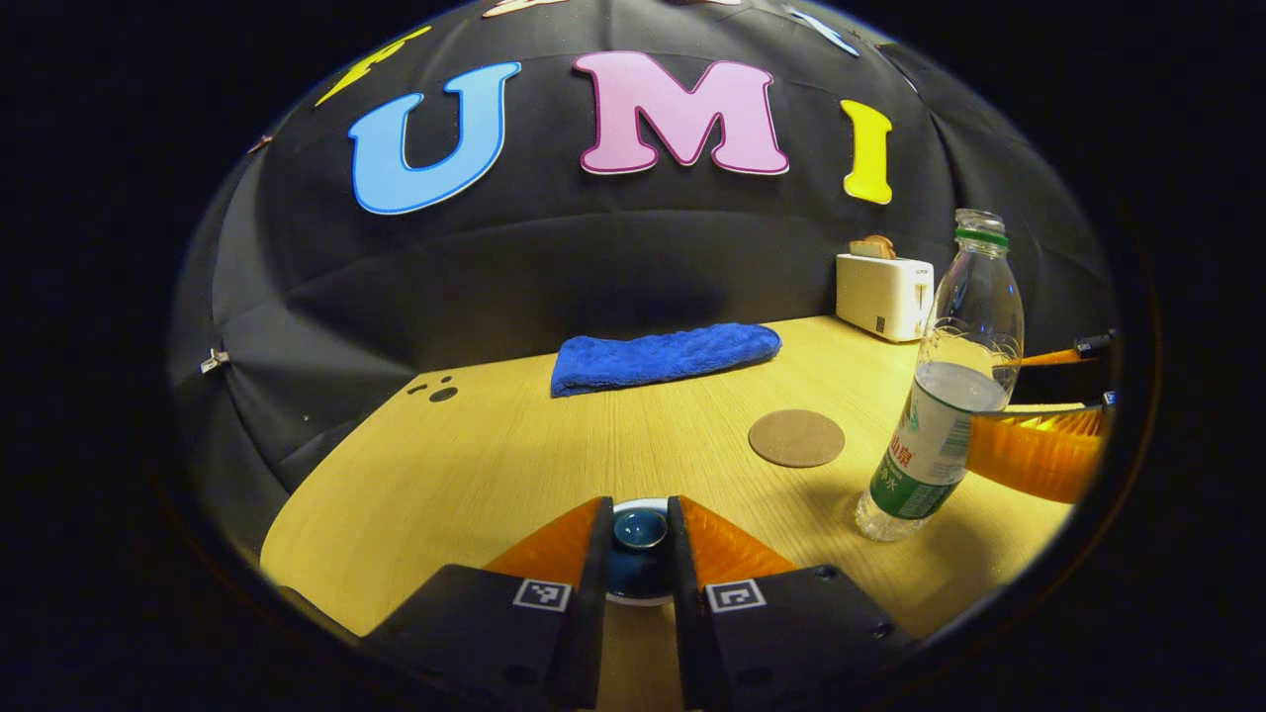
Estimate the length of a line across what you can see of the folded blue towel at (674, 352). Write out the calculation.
Real size ≈ 34.4 cm
Edges: (554, 369), (780, 338)
Apparent size = √((780 - 554)² + (369 - 338)²) = 228 px
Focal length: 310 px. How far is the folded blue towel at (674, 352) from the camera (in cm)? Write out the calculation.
Depth = focal length · real size / apparent size = 310 · 34.4 / 228 = 46.8 cm
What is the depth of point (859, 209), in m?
0.447
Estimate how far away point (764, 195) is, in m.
0.445
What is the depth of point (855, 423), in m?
0.257
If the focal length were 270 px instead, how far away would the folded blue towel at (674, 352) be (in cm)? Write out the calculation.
Depth = focal length · real size / apparent size = 270 · 34.4 / 228 = 40.7 cm
